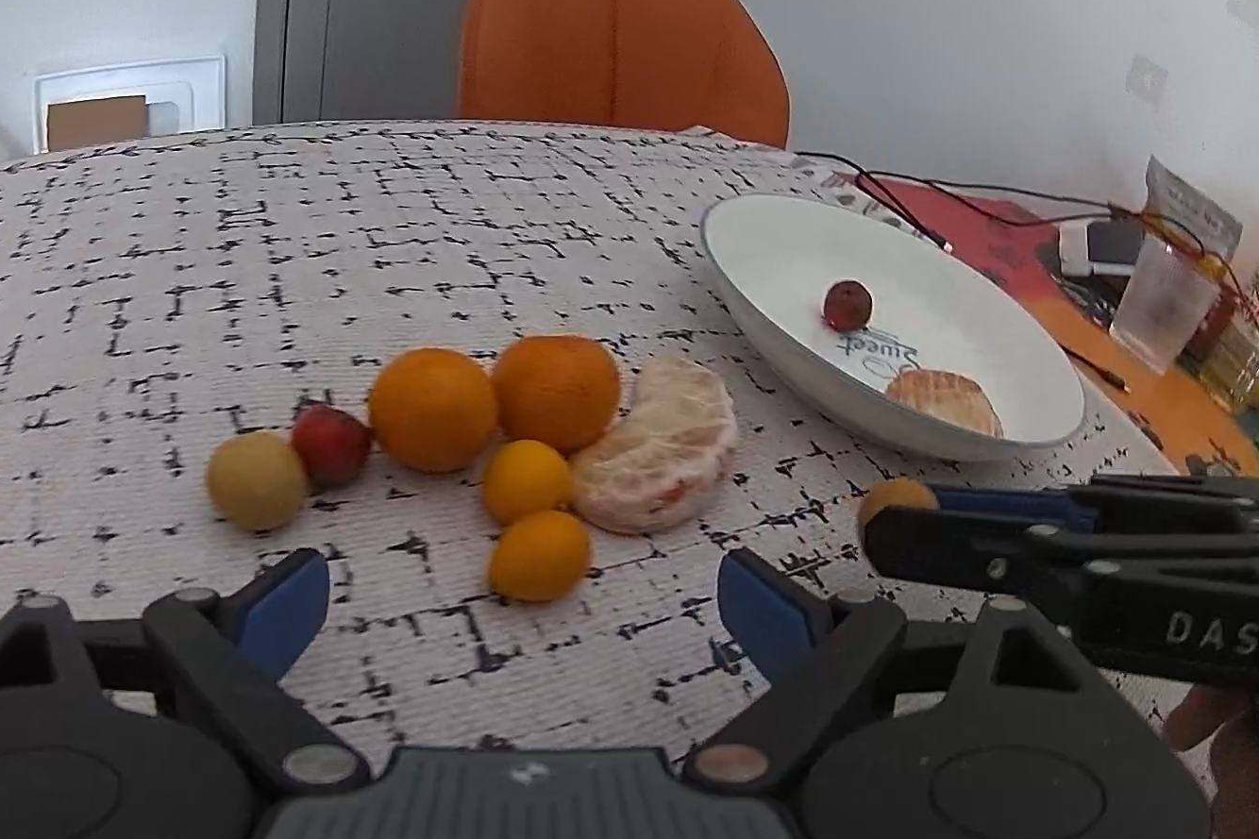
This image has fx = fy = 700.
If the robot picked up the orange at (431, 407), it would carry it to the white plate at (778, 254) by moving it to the right in the frame.
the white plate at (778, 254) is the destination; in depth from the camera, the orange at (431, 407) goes farther
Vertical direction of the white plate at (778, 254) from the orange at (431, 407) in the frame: up
